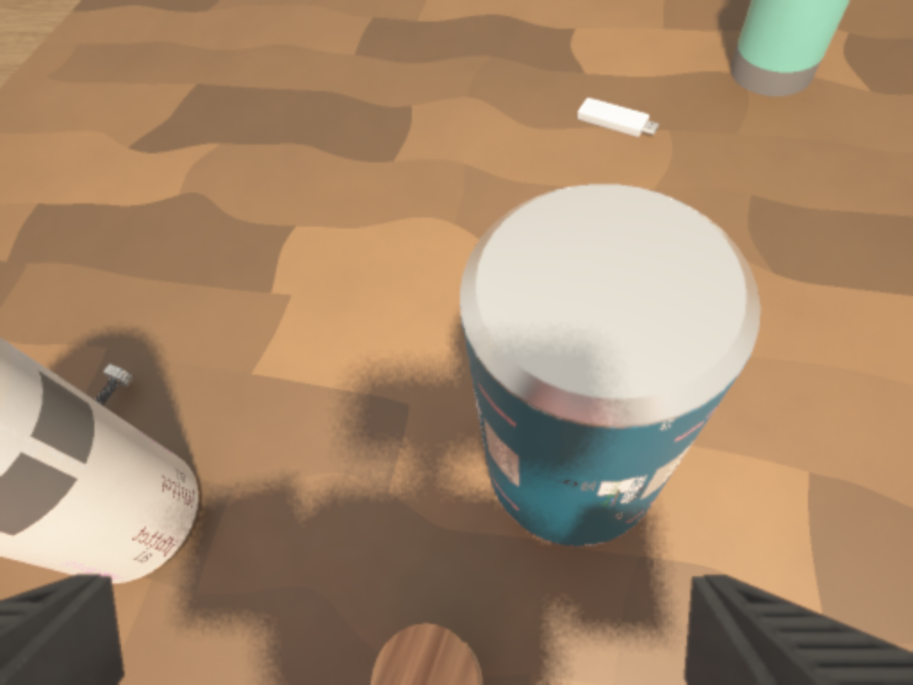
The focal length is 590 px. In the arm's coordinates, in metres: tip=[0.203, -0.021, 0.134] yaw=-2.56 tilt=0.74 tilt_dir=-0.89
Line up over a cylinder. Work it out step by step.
Cylinder: pixel (427, 659)
Spot straight below the gripper: (464, 658)
Offset right in the picture ≈ -0.012 m
Offset up in the picture ≈ 0.000 m
Picture right, in the arm's axes = (cos(yaw), sin(yaw)) = (cos(-2.56), sin(-2.56)) = (-0.836, -0.549)
Picture up, in the arm's axes = (-sin(yaw), cos(yaw)) = (0.549, -0.836)
Move = offset right × picture right + offset up × picture up = -0.012 × (-0.836, -0.549) + 0.000 × (0.549, -0.836) = (0.010, 0.007) m
New position = tip + move = (0.203, -0.021) + (0.010, 0.007) = (0.213, -0.014) m
Length of the move = √(0.010² + 0.007²) = 0.012 m
Lined up to begin with (within 0.02 m)? 0.012 < 0.02, so yes
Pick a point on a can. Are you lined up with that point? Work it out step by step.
Can: pixel (600, 352)
Spot straight below the gripper: (464, 658)
Offset right in the picture ≈ 0.037 m
Offset up in the picture ≈ 0.052 m
Picture right, in the arm's axes = (cos(yaw), sin(yaw)) = (cos(-2.56), sin(-2.56)) = (-0.836, -0.549)
Picture up, in the arm's axes = (-sin(yaw), cos(yaw)) = (0.549, -0.836)
Move = offset right × picture right + offset up × picture up = 0.037 × (-0.836, -0.549) + 0.052 × (0.549, -0.836) = (-0.002, -0.064) m
New position = tip + move = (0.203, -0.021) + (-0.002, -0.064) = (0.201, -0.085) m
Length of the move = √((-0.002)² + (-0.064)²) = 0.064 m
Lined up (within 0.02 m)? 0.064 ≥ 0.02, so no
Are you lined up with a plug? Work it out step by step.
Plug: pixel (616, 118)
Spot straight below the gripper: (464, 658)
Offset right in the picture ≈ 0.083 m
Offset up in the picture ≈ 0.264 m
Picture right, in the arm's axes = (cos(yaw), sin(yaw)) = (cos(-2.56), sin(-2.56)) = (-0.836, -0.549)
Picture up, in the arm's axes = (-sin(yaw), cos(yaw)) = (0.549, -0.836)
Move = offset right × picture right + offset up × picture up = 0.083 × (-0.836, -0.549) + 0.264 × (0.549, -0.836) = (0.076, -0.266) m
New position = tip + move = (0.203, -0.021) + (0.076, -0.266) = (0.279, -0.287) m
Length of the move = √(0.076² + (-0.266)²) = 0.277 m
Lined up (within 0.02 m)? 0.277 ≥ 0.02, so no
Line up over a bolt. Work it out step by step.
Bolt: pixel (113, 382)
Spot straight below the gripper: (464, 658)
Offset right in the picture ≈ -0.161 m
Offset up in the picture ≈ 0.112 m
Picture right, in the arm's axes = (cos(yaw), sin(yaw)) = (cos(-2.56), sin(-2.56)) = (-0.836, -0.549)
Picture up, in the arm's axes = (-sin(yaw), cos(yaw)) = (0.549, -0.836)
Move = offset right × picture right + offset up × picture up = -0.161 × (-0.836, -0.549) + 0.112 × (0.549, -0.836) = (0.196, -0.005) m
New position = tip + move = (0.203, -0.021) + (0.196, -0.005) = (0.399, -0.026) m
Length of the move = √(0.196² + (-0.005)²) = 0.196 m
Lined up to begin with (within 0.02 m)? 0.196 ≥ 0.02, so no
